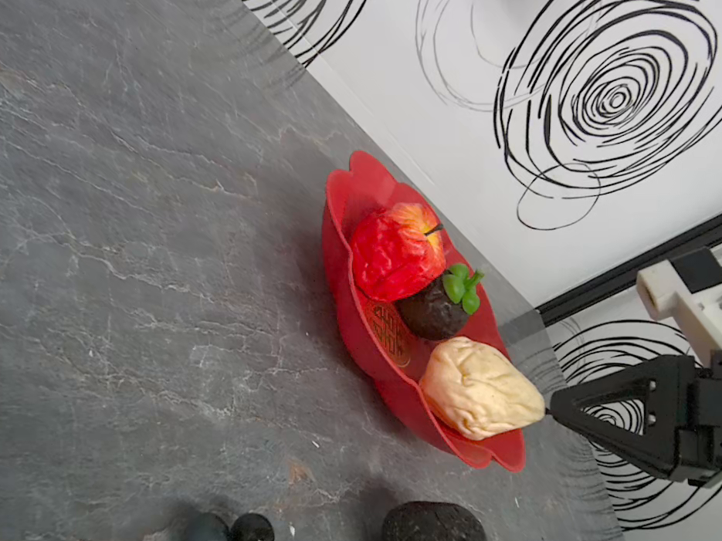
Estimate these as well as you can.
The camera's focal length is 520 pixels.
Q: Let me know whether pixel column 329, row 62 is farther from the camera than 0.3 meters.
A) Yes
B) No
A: A)
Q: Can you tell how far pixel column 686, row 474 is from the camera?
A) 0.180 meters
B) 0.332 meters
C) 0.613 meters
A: B)
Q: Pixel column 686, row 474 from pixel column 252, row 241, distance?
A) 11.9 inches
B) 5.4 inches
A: A)
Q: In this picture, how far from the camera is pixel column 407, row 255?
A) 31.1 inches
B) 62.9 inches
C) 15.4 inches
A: C)
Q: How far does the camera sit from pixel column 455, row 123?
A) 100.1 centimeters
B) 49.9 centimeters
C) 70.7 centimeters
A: C)
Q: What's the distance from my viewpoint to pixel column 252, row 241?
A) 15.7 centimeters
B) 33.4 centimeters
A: B)
